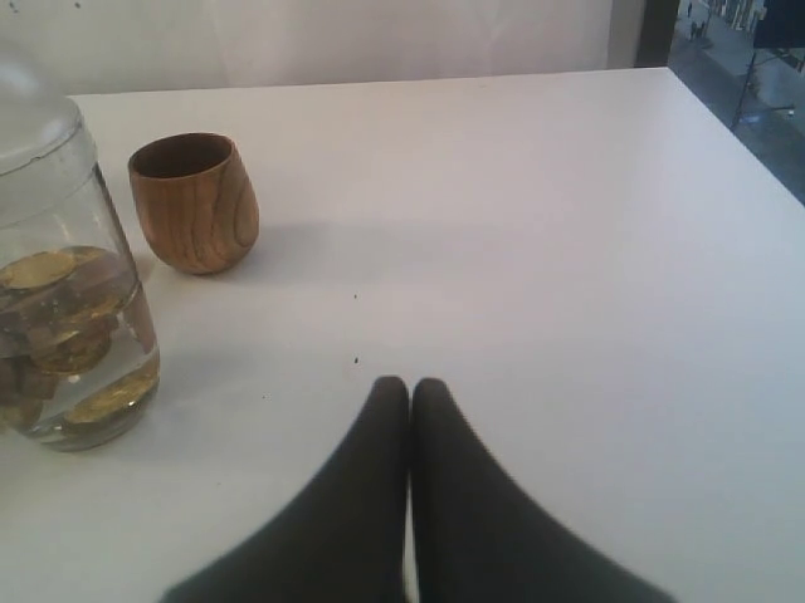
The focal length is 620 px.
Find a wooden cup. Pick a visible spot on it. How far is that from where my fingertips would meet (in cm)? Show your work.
Where the fingertips would meet: at (409, 447), depth ≈ 12.0 cm
Wooden cup: at (194, 194), depth ≈ 38.0 cm
Ahead = object depth - fingertip depth = 38.0 - 12.0 = 26.0 cm
Right of the fingertips ≈ -12.8 cm
Down from the fingertips ≈ -8.2 cm
Total distance = √(ahead² + right² + down²) = √(26.0² + (-12.8)² + (-8.2)²) = 30.1 cm
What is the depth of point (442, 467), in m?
0.084
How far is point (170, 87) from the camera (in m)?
0.771
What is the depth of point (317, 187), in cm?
53.3
